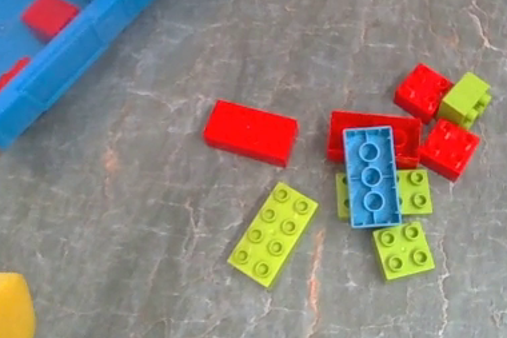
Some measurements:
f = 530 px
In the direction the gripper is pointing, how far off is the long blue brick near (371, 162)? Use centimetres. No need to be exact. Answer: about 23 centimetres
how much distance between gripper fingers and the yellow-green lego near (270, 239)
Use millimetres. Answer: about 257 millimetres
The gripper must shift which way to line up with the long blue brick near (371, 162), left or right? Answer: right
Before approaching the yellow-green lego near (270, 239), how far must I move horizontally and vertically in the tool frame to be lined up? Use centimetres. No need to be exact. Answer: 1 centimetre left, then 16 centimetres down
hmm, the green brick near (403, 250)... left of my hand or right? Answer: right
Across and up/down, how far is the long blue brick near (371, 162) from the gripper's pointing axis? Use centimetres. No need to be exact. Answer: 5 centimetres right, 11 centimetres down
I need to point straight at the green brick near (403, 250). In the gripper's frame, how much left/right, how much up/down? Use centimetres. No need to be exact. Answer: 7 centimetres right, 16 centimetres down
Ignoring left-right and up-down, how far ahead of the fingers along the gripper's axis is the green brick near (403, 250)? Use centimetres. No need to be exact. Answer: about 19 centimetres
